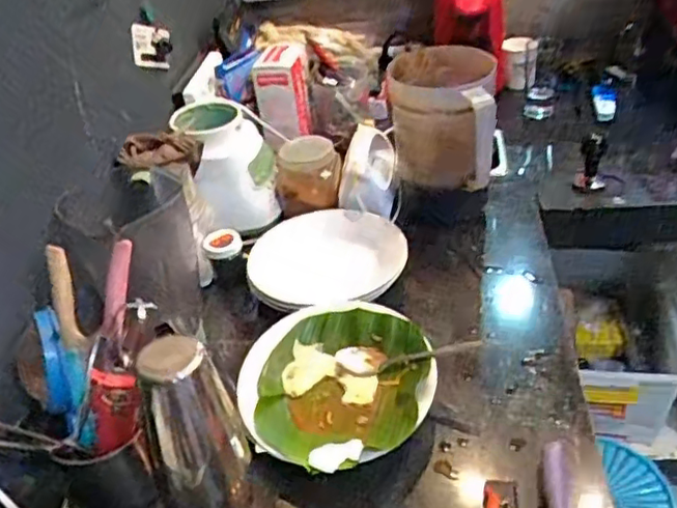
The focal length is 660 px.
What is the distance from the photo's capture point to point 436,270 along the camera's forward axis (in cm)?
108.3

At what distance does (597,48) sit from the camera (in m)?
1.439

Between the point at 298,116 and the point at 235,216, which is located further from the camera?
the point at 298,116

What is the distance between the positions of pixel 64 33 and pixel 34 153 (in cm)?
17.3

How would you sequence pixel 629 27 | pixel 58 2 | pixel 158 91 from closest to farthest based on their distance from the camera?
pixel 58 2
pixel 158 91
pixel 629 27

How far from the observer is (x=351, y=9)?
1.494 meters

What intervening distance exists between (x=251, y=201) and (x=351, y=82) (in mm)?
325

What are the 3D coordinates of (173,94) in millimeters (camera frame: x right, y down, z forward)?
(-276, -266, 1104)

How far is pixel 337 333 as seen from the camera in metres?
0.828

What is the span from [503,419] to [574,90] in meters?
0.897

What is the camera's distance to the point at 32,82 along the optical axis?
0.765 meters

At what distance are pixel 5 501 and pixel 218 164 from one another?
56.7 cm

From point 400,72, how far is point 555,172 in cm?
35.3

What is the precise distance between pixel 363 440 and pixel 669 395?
0.903 meters

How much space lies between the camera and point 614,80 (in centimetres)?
142.5

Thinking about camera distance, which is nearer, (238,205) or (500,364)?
(500,364)

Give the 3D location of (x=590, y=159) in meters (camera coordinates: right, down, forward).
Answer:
(0.428, -0.161, 1.120)

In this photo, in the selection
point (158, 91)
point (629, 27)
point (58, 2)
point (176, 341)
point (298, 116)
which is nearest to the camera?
point (176, 341)

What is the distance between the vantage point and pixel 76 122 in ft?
2.729

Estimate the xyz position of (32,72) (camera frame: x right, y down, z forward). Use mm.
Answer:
(-356, -212, 767)

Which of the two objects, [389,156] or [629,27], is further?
[629,27]

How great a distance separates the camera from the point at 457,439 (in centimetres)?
74.7

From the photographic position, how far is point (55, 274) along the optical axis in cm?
73.5
